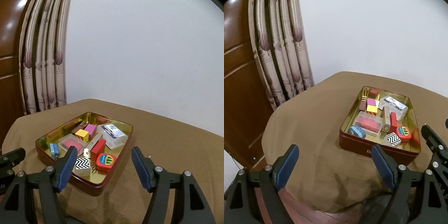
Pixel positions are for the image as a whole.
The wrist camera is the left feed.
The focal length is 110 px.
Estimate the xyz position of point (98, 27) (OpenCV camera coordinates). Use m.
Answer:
(-0.087, -0.634, 0.606)

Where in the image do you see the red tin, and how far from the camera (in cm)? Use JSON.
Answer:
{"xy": [88, 185], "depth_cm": 14.8}

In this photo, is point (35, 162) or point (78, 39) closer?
point (35, 162)

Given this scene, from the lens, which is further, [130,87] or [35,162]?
[130,87]

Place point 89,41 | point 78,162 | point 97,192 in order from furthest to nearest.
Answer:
point 89,41 → point 78,162 → point 97,192

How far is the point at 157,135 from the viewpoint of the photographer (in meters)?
0.378

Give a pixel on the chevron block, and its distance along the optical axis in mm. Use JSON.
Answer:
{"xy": [82, 165], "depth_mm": 202}

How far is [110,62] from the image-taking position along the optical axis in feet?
2.195

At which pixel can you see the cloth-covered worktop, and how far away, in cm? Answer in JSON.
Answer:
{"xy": [175, 138], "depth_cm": 34.9}

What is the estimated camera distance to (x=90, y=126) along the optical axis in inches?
14.94

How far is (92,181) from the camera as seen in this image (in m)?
0.197

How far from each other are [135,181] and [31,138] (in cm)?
36.3

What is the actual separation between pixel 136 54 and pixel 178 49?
0.278 meters

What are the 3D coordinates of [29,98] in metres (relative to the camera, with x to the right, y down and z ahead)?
(-0.639, -0.111, 0.638)

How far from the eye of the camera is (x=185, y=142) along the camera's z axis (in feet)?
1.055

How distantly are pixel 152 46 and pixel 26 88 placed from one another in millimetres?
930

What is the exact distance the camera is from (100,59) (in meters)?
0.688

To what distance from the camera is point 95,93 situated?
801 millimetres

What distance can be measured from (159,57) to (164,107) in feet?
1.007

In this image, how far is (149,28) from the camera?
18.64 inches
